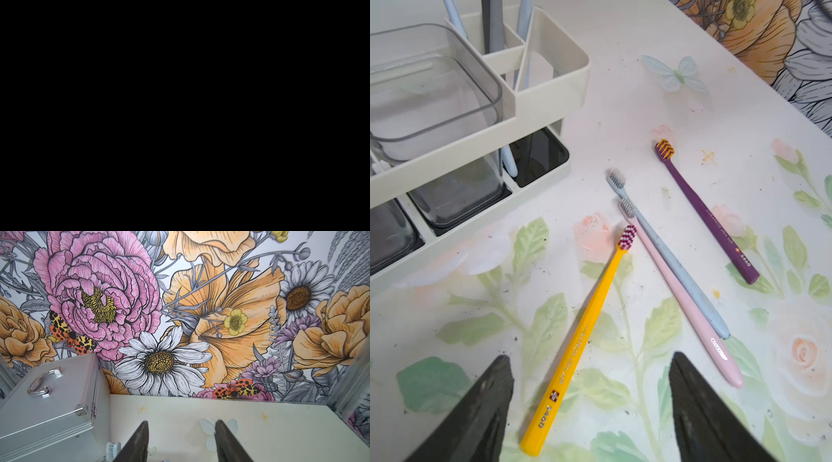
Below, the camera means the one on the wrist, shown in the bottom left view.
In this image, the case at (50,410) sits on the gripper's left.
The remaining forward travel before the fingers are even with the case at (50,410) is 4.0 in.
